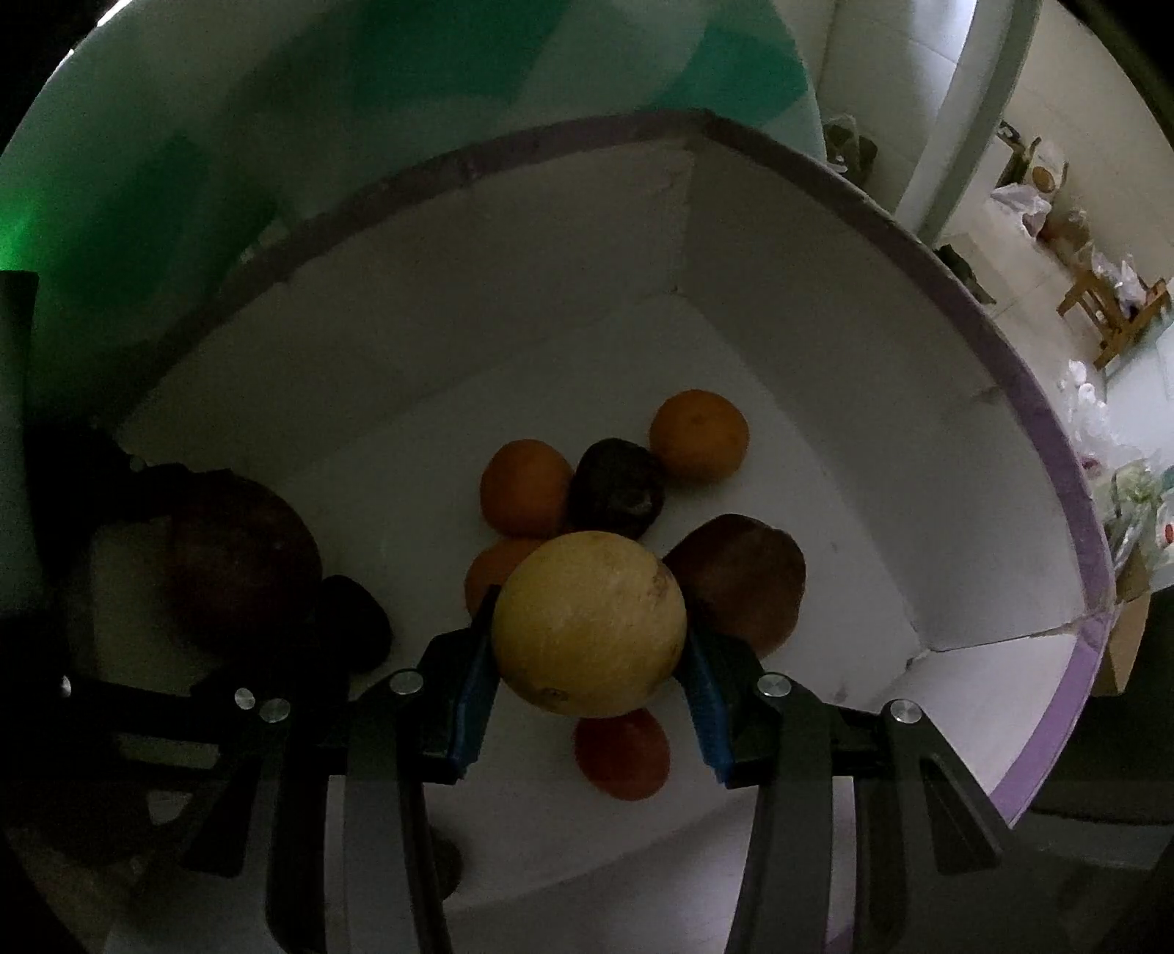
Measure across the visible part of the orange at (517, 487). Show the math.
Physical size ≈ 3.7 cm
Edge pixels: (480, 480), (567, 497)
Size in pixels = √((567 - 480)² + (497 - 480)²) = 89 px
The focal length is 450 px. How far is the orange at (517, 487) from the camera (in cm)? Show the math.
Distance from the camera = focal length × physical size / size in pixels = 450 × 3.7 / 89 = 18.7 cm
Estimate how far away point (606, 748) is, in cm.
14.7
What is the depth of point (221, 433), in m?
0.166
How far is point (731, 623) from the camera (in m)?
0.142
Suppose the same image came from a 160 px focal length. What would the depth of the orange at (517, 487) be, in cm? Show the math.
Distance from the camera = focal length × physical size / size in pixels = 160 × 3.7 / 89 = 6.7 cm
